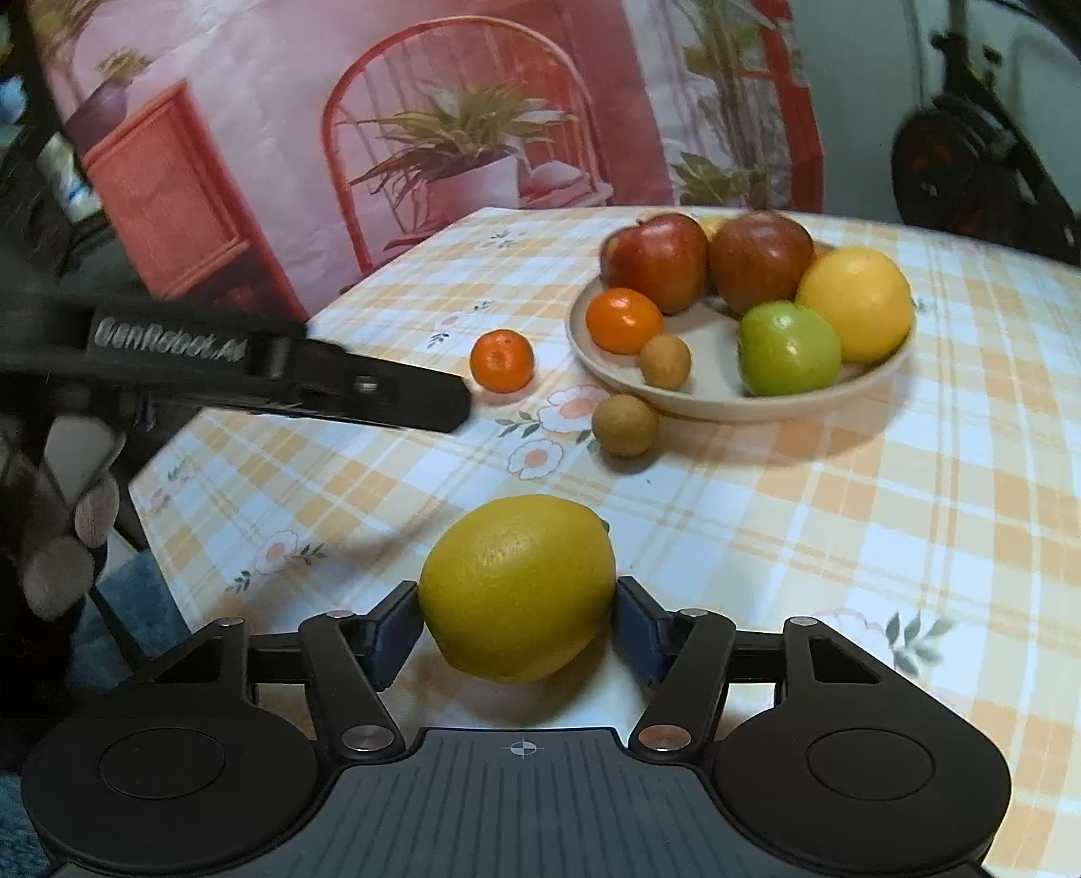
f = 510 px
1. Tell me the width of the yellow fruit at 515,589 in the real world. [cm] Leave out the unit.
5.1
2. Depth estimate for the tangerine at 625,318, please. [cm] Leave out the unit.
25.3
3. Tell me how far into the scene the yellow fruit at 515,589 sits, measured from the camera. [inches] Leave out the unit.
4.5
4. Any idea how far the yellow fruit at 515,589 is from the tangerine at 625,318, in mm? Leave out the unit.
184
